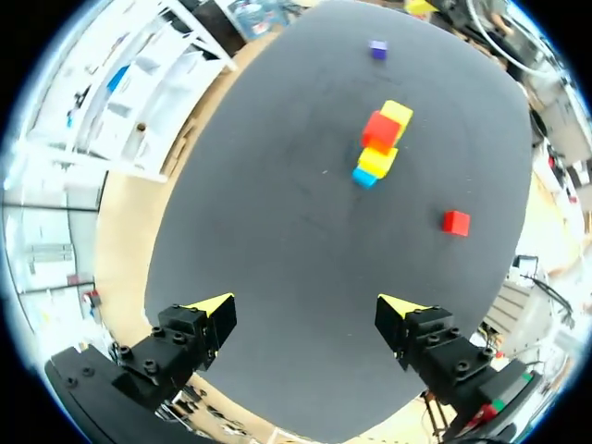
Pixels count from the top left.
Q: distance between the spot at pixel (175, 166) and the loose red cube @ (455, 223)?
169.1 centimeters
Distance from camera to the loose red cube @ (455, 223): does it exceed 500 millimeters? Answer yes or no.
No
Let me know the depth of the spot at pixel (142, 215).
133.9 centimeters
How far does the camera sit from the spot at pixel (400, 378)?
24.5 centimeters
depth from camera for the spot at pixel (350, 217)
27.6 centimeters
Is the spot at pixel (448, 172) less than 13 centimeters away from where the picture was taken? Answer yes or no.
No
